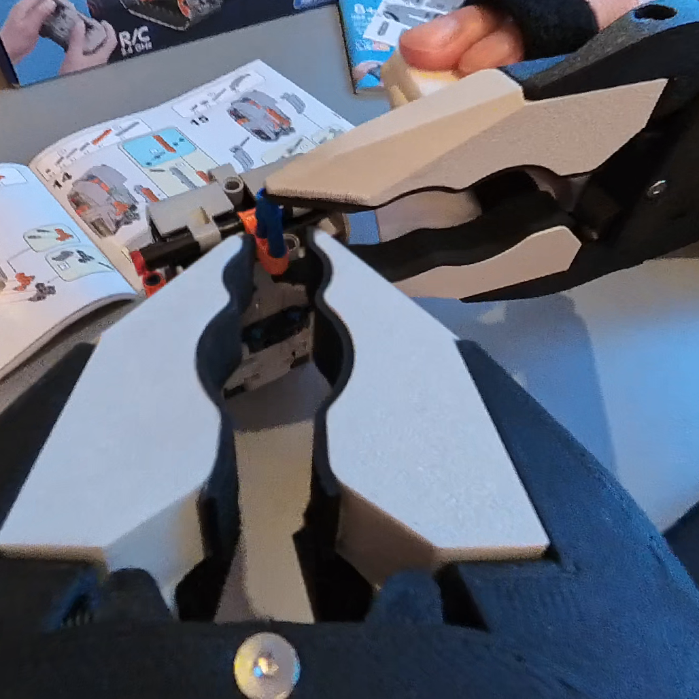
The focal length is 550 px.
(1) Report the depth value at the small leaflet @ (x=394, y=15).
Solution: 17 inches
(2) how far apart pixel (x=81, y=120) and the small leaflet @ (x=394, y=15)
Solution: 10 inches
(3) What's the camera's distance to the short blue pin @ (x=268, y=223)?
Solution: 6 inches
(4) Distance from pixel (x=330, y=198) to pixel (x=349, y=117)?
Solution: 10 inches
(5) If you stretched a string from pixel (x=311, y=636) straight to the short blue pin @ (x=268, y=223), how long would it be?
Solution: 4 inches
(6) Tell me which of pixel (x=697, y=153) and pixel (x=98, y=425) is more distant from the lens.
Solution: pixel (x=697, y=153)
